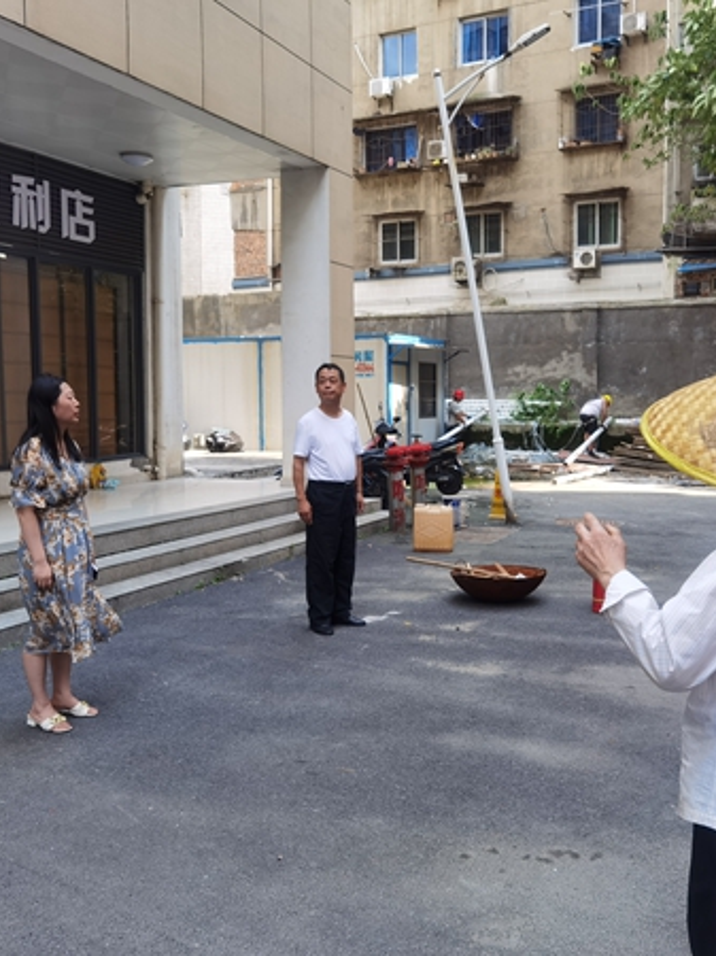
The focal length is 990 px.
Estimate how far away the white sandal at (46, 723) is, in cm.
462.8
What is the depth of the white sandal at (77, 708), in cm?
481.8
